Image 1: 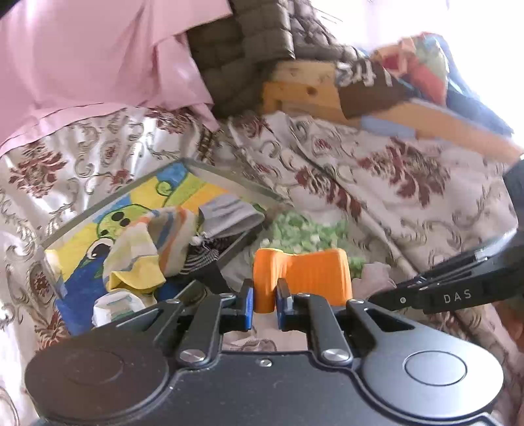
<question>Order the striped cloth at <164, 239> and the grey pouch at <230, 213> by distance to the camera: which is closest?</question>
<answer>The striped cloth</answer>
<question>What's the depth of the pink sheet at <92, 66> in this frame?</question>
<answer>21.6 inches</answer>
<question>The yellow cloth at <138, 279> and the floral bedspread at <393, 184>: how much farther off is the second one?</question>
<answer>5.2 inches</answer>
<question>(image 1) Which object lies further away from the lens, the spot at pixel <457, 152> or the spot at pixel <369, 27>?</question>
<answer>The spot at pixel <369, 27></answer>
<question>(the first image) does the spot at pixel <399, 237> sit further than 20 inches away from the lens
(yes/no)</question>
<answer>No</answer>
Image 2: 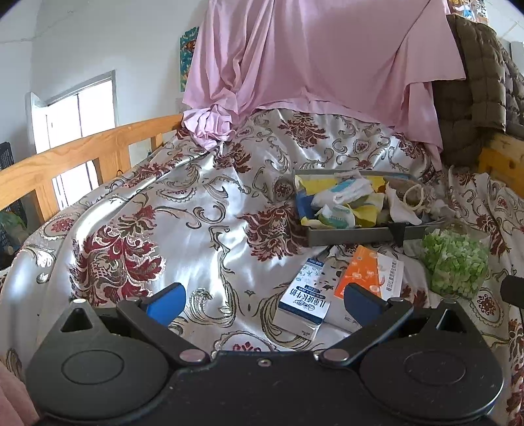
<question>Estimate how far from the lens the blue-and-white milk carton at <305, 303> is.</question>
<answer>9.9 inches</answer>
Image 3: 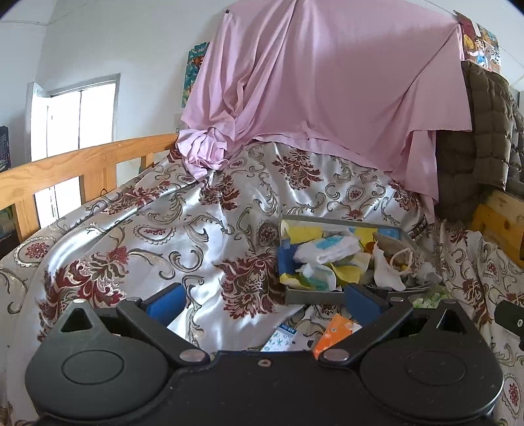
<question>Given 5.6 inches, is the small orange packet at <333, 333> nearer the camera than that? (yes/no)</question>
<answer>No</answer>
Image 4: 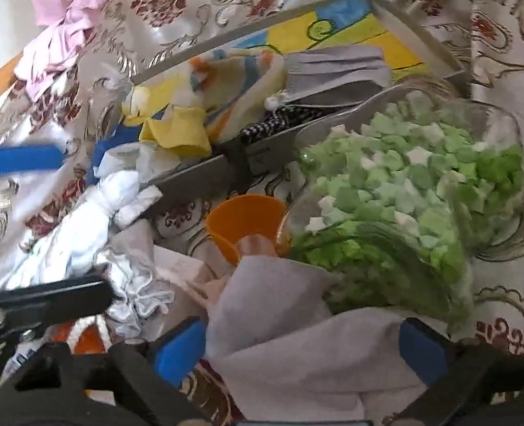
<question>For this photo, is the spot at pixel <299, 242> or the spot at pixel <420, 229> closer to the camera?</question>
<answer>The spot at pixel <420, 229></answer>
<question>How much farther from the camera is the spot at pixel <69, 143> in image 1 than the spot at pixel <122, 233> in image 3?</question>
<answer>3.0 inches</answer>
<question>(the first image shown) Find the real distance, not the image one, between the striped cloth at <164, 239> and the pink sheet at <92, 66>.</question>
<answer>30.9 inches</answer>
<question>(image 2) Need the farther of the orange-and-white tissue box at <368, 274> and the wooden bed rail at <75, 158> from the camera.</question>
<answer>The wooden bed rail</answer>
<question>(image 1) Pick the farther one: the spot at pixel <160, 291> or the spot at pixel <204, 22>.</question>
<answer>The spot at pixel <204, 22></answer>
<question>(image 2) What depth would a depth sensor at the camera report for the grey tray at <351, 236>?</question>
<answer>15.9 inches</answer>
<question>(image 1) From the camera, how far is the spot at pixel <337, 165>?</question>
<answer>16.4 inches</answer>
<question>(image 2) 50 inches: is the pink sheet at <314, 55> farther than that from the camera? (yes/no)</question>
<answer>No</answer>
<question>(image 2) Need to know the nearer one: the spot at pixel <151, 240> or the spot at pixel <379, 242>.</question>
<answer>The spot at pixel <151, 240></answer>
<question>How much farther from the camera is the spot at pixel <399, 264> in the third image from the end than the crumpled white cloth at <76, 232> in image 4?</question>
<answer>4.4 inches</answer>
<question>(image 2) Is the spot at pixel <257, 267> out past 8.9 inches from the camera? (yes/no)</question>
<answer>Yes</answer>
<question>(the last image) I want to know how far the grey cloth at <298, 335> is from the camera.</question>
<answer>6.3 inches</answer>
